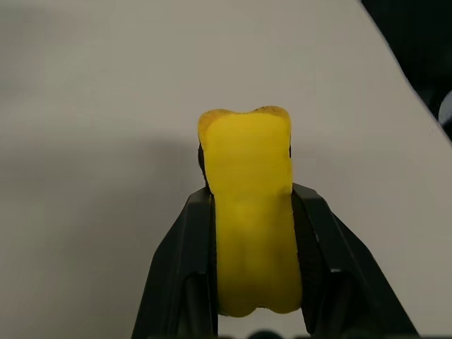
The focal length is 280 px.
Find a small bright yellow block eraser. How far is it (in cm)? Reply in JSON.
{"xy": [245, 146], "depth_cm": 8.9}
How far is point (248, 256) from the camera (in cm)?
7.7
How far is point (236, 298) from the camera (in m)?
0.075
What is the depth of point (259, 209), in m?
0.083
